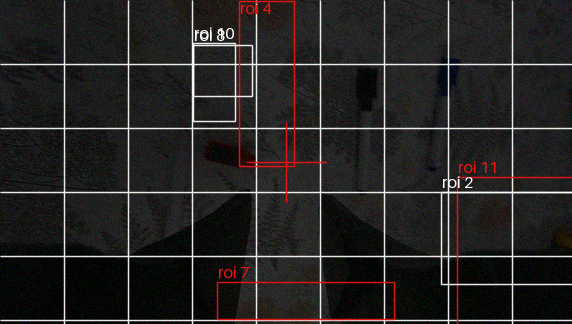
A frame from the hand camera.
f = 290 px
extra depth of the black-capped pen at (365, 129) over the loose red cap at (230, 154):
43 mm
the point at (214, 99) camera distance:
192 mm
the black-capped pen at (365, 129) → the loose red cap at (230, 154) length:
112 mm
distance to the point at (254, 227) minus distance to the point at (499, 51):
-69 mm
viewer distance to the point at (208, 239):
84 mm
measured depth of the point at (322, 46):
216 mm
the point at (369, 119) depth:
234 mm
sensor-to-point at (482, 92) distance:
294 mm
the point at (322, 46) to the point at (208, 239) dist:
178 mm
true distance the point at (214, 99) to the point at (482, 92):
271 mm
